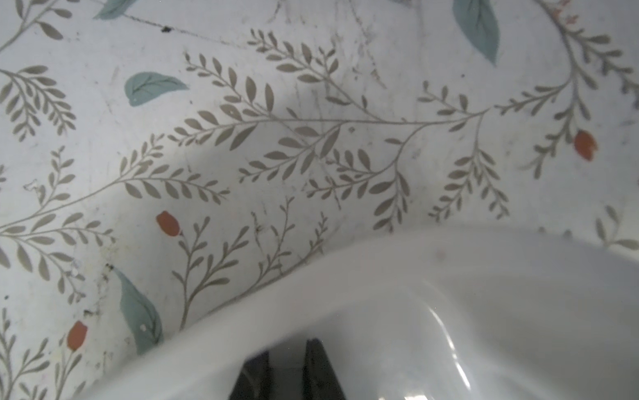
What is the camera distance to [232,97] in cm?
9.9

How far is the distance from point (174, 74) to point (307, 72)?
0.049m

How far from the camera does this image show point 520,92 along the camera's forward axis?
0.111 metres

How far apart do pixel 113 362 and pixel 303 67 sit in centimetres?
12.3

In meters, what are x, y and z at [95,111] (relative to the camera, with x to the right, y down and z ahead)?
(-0.084, -0.031, 0.094)

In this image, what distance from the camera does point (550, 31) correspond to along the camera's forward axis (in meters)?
0.113

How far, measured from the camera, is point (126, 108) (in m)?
0.095

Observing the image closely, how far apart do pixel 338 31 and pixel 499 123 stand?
68 millimetres

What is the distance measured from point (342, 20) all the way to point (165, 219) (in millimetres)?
96

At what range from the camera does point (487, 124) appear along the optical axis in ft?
0.358

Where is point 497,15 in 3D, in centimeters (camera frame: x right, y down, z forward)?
(6.6, -6.5, 11.1)

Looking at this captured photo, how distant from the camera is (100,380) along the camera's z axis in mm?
92

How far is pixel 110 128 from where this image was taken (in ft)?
0.309

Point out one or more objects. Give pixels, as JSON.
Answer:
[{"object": "white tray", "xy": [377, 264]}]

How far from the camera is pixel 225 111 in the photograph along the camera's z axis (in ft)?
0.324
